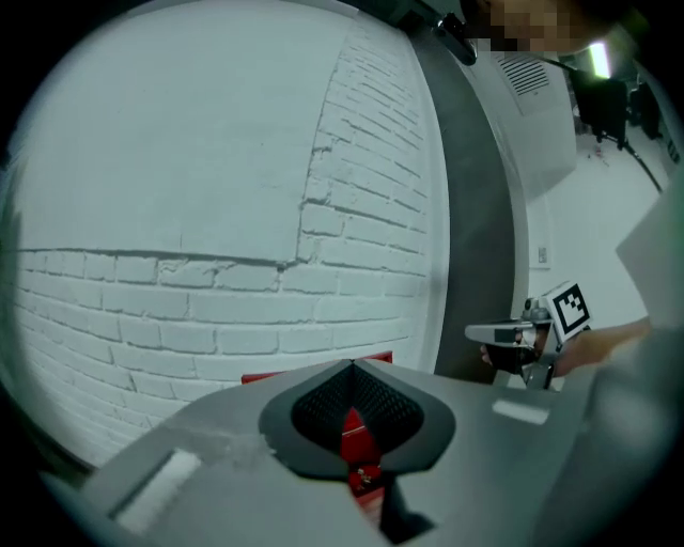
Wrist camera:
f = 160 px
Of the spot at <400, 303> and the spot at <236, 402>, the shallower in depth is the spot at <236, 402>.
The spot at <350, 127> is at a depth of 32.2 cm.
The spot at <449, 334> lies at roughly 42.0 cm from the camera.
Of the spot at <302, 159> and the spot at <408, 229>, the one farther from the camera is the spot at <408, 229>.
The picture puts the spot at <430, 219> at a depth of 44.1 cm.
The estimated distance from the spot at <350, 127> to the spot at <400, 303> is 47.4 cm.
